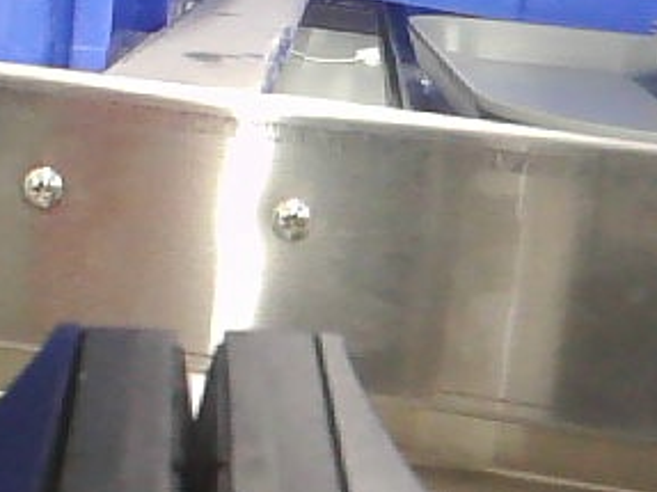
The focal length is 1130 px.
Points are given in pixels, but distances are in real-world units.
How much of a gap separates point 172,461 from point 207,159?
15.8 centimetres

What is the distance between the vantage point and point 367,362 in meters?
0.252

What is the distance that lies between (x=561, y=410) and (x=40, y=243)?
0.391ft

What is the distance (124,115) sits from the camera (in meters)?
0.242

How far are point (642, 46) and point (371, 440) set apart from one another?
1.503 feet

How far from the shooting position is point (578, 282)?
0.816 feet

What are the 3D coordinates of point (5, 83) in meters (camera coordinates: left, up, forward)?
(0.070, 0.035, 0.237)

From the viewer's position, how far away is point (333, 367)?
107 mm

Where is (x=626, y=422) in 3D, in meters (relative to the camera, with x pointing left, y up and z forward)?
(-0.063, -0.037, 0.258)

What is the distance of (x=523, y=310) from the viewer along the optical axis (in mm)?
250

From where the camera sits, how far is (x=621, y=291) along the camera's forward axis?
249 mm

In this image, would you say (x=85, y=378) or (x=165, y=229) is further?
(x=165, y=229)

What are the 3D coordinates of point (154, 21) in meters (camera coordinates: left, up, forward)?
(0.056, 0.073, 0.362)

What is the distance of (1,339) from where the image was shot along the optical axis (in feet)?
0.827

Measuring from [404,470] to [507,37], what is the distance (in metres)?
0.462

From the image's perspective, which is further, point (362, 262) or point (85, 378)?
point (362, 262)

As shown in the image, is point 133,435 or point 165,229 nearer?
point 133,435

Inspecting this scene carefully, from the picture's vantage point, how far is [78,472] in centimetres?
8.8

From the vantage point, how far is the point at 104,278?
24.9cm

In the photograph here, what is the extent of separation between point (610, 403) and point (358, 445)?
16.9 centimetres

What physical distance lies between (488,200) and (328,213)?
0.033m
